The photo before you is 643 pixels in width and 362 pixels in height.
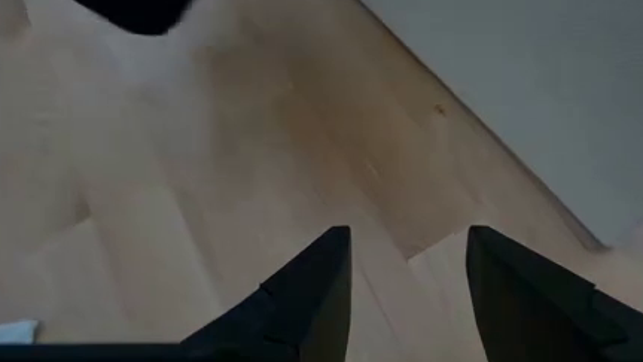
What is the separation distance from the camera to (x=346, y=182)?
10.34 inches

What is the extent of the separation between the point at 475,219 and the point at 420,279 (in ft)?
0.137

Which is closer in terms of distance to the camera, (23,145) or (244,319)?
(244,319)

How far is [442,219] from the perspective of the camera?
24.4 centimetres

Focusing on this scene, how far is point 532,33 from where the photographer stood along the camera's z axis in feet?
0.614

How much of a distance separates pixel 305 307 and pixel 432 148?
0.677 ft

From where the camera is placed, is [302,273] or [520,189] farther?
[520,189]

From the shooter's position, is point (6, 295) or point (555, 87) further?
point (6, 295)

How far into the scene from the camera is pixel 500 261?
8.2 cm

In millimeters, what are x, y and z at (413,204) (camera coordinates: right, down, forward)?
(49, 12, 251)

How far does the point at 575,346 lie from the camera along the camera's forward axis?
2.32 inches

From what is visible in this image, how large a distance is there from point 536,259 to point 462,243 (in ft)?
0.523

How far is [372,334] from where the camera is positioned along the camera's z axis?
0.229 metres

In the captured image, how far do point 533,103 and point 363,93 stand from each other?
0.104 meters

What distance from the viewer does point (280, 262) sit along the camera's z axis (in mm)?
252

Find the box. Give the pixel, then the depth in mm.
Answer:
(597,26), 156 mm

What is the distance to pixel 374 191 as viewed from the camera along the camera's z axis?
0.258m

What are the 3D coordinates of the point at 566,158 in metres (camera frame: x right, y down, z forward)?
(0.112, -0.010, 0.210)
